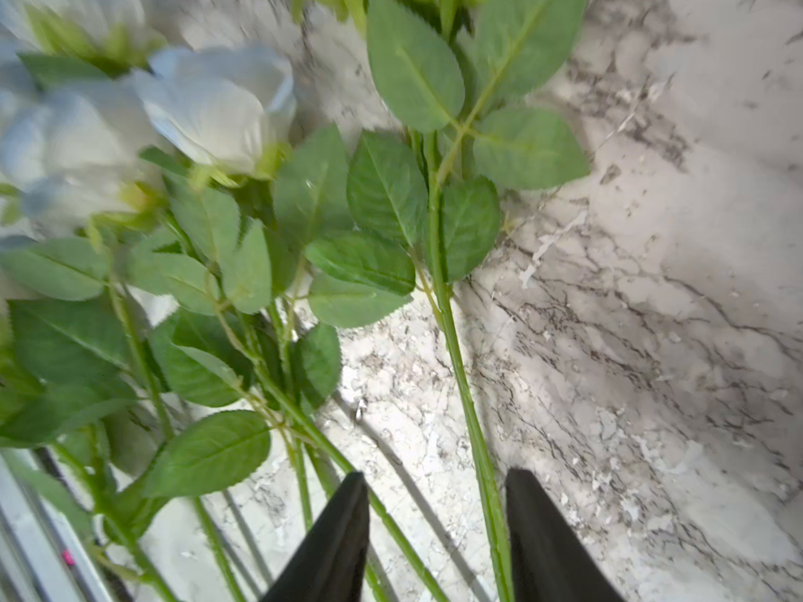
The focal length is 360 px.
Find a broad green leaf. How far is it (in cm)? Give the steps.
Pixel: (220, 450)
Opposite edges: (188, 427), (222, 489)
Apparent size = √((222 − 188)² + (489 − 427)²) = 71 px
Physical size ≈ 3.2 cm
Depth = focal length × physical size ÷ apparent size = 360 × 3.2 ÷ 71 = 16.2 cm
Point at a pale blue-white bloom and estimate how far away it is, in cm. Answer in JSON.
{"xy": [217, 96], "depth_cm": 14.8}
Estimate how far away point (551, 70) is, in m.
0.130
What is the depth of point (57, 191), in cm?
15.6
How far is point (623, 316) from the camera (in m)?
0.169
